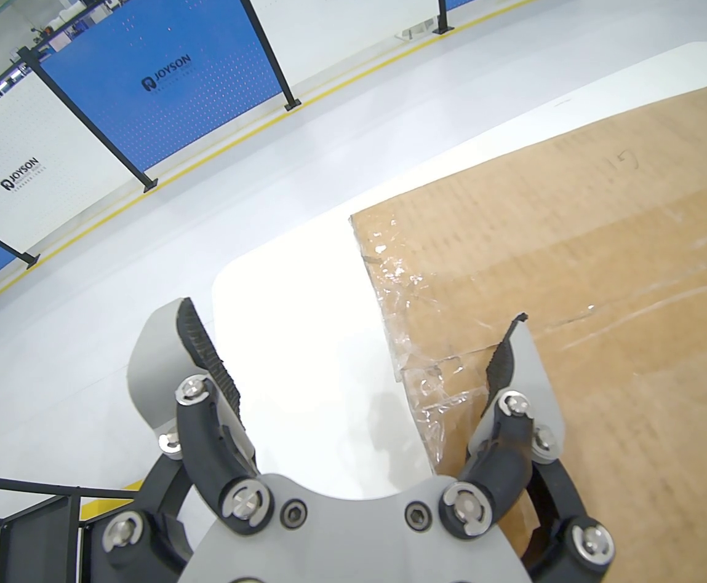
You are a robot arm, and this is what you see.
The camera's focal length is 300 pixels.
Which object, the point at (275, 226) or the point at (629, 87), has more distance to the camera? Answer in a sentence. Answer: Looking at the point at (275, 226) and the point at (629, 87), the one further back is the point at (275, 226).
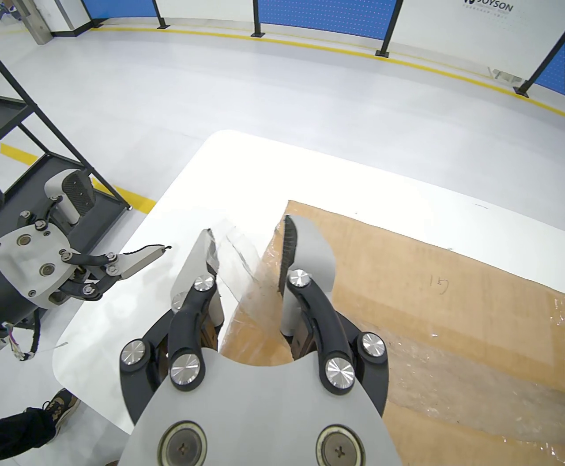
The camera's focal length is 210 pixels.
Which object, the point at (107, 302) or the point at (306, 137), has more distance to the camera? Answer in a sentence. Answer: Looking at the point at (107, 302) and the point at (306, 137), the one further back is the point at (306, 137).
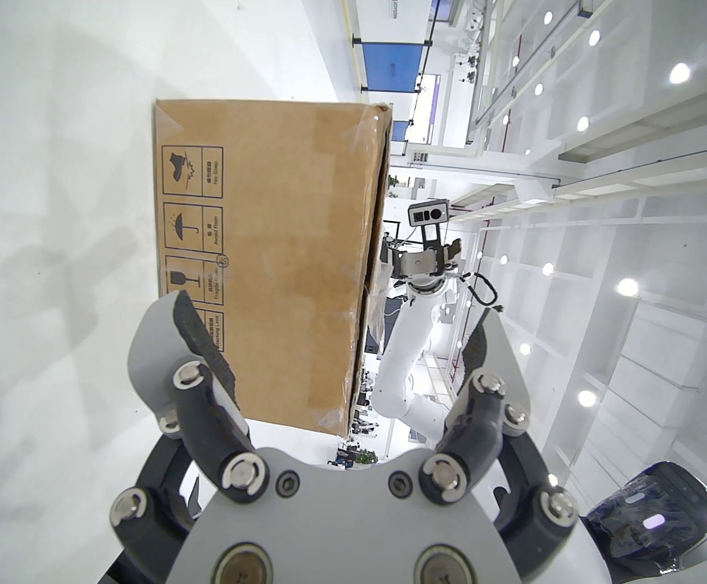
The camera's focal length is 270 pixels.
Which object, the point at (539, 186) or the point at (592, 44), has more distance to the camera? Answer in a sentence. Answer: Looking at the point at (539, 186) and the point at (592, 44), the one further back is the point at (539, 186).
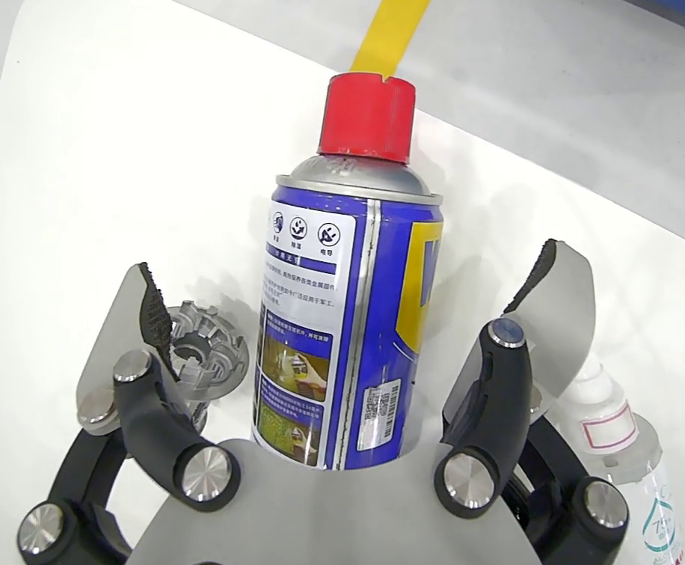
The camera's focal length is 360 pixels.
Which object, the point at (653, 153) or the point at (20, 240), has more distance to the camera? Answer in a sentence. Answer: Looking at the point at (653, 153) and the point at (20, 240), the one further back is the point at (653, 153).
